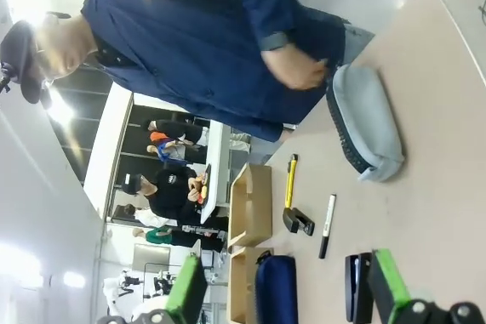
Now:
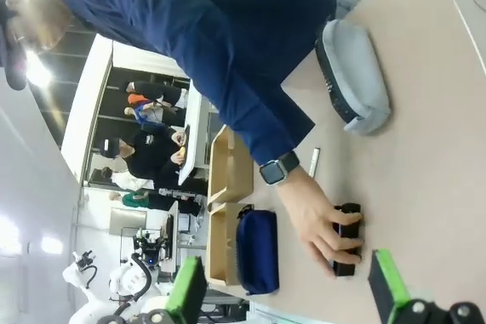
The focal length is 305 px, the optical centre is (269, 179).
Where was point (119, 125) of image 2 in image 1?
[142, 162]
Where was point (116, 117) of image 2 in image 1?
[138, 155]
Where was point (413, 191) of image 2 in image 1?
[427, 241]
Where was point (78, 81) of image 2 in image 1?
[100, 118]
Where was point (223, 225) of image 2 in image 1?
[243, 269]
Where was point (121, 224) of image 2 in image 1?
[144, 259]
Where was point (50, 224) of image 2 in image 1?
[72, 258]
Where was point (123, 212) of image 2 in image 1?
[147, 248]
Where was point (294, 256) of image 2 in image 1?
[313, 301]
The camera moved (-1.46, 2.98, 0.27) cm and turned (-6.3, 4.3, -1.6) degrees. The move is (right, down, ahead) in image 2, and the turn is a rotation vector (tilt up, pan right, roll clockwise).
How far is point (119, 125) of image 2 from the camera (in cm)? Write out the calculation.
In image 1: (142, 162)
Lens distortion: too large to triangulate
Estimated depth: about 614.5 cm
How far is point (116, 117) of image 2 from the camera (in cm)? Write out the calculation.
In image 1: (138, 155)
Lens distortion: too large to triangulate
Estimated depth: about 611.2 cm
